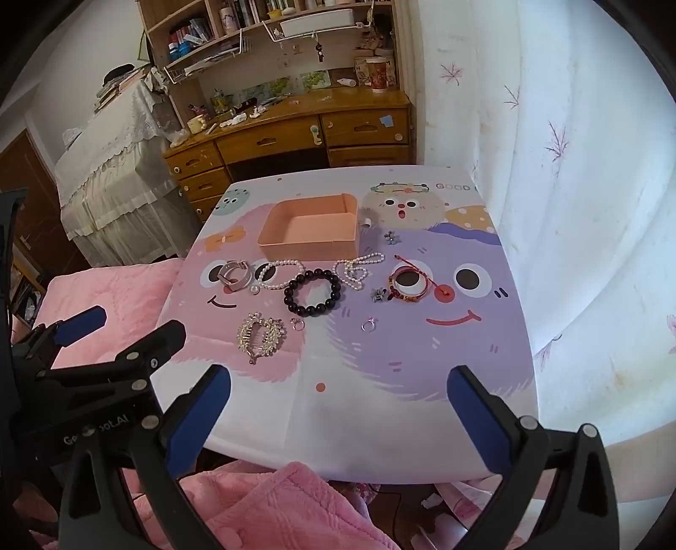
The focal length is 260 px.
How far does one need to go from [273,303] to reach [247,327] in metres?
0.057

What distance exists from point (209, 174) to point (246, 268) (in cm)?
93.2

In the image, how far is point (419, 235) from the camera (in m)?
0.447

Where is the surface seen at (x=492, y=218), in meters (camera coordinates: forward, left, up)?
(0.443, -0.311, 0.148)

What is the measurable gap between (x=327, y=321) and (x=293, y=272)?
117 millimetres

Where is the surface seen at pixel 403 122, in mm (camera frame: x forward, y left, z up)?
(813, -244, 643)

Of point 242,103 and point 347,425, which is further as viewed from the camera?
point 242,103

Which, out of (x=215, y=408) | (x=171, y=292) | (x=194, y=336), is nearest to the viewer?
(x=215, y=408)

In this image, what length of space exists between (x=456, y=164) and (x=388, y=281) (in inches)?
17.33

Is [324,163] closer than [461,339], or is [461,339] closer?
[461,339]

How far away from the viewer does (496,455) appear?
0.063 m

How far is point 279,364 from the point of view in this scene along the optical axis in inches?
13.89

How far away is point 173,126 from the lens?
40.03 inches

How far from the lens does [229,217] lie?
58.0 centimetres

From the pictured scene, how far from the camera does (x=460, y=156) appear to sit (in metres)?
0.561

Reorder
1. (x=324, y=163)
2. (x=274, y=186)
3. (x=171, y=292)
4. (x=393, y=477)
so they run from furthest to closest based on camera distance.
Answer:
(x=324, y=163)
(x=274, y=186)
(x=171, y=292)
(x=393, y=477)

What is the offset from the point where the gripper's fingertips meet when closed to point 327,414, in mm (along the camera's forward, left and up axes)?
(174, 16, -120)

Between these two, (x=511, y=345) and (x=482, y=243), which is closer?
(x=511, y=345)

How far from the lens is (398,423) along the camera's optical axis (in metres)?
0.283

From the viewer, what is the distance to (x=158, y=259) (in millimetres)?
1496

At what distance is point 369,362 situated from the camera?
1.097ft

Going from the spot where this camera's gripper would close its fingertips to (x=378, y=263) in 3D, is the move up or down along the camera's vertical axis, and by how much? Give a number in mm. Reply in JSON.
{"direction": "up", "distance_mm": 82}

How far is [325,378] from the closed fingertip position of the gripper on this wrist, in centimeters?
21.8

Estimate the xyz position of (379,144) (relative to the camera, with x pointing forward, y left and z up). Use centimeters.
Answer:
(91.1, -16.2, 58.7)

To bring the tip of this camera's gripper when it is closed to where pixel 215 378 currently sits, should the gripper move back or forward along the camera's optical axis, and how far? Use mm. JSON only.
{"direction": "back", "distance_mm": 36}

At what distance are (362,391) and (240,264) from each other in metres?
0.314

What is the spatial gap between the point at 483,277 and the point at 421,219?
16.8 cm
